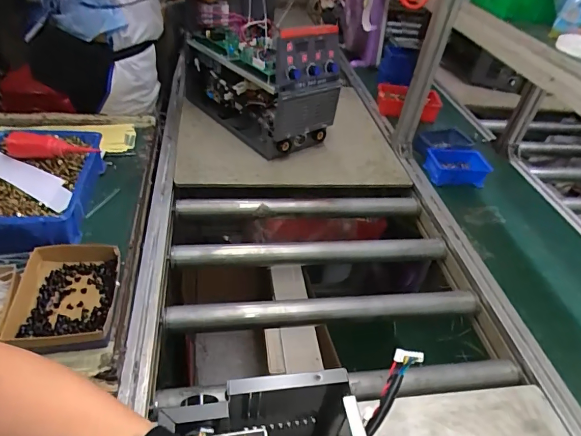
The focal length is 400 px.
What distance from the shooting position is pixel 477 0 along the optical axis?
3.030 ft

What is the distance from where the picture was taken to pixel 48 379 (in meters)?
0.290

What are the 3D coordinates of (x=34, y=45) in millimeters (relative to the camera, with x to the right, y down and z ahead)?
(-623, -421, 986)

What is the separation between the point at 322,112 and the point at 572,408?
31.23 inches

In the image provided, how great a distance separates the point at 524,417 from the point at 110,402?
1.937 ft

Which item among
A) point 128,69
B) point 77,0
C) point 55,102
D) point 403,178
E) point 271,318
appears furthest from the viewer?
point 55,102

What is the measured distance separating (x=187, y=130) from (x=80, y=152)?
14.23 inches

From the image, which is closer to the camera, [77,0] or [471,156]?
[77,0]

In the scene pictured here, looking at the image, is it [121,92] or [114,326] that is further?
[121,92]

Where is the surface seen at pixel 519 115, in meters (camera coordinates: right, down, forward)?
(0.690, -0.310, 1.222)

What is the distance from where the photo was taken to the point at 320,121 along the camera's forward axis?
1.084 metres

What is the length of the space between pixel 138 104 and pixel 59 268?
0.521 meters

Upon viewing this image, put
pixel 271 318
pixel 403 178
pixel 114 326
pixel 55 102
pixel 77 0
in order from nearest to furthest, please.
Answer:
1. pixel 114 326
2. pixel 271 318
3. pixel 77 0
4. pixel 403 178
5. pixel 55 102

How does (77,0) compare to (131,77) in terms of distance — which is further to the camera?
(131,77)

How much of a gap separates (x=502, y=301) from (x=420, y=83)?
2.123 ft

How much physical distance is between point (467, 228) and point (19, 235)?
0.867 meters

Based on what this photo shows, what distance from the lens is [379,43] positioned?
77.50 inches

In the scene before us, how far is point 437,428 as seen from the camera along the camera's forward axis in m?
0.572

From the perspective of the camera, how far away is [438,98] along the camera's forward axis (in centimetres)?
128.9

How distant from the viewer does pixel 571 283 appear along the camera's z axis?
808 mm

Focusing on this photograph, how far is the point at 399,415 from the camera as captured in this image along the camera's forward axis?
58.5 centimetres

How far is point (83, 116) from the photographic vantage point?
1.010 metres

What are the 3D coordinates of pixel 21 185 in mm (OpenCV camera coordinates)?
(-482, -58, 724)
